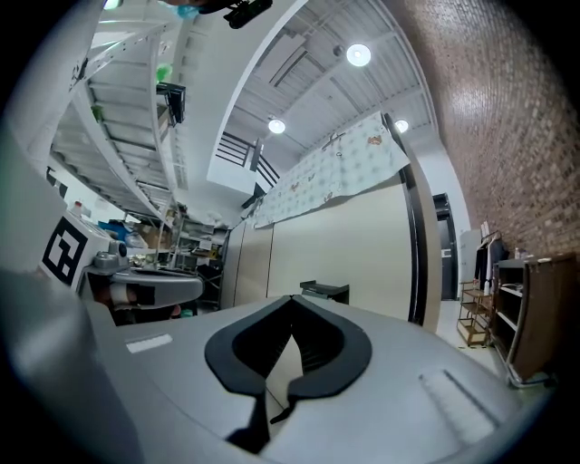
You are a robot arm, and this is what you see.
nearest to cam (the holder at (324,291)|point (220,229))	the holder at (324,291)
front-most of point (260,165), point (278,148)	point (260,165)
point (261,106) distance to camera	371 cm
extra depth of point (273,190) over point (340,212)	63 cm
dist point (340,212) to the holder at (324,291)	34 cm
sensor-to-point (277,120) distance	363 cm
